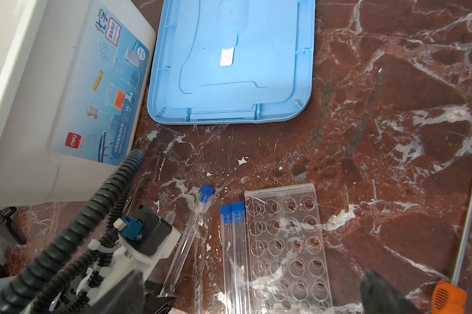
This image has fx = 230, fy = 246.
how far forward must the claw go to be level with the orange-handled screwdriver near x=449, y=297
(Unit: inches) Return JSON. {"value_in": 2.2}
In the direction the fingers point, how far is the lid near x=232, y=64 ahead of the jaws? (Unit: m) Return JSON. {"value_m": 0.287}
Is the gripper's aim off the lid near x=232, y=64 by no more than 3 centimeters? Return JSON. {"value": false}
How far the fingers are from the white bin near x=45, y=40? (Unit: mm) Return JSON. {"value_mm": 288}
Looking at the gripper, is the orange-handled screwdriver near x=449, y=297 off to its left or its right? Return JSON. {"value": "right"}
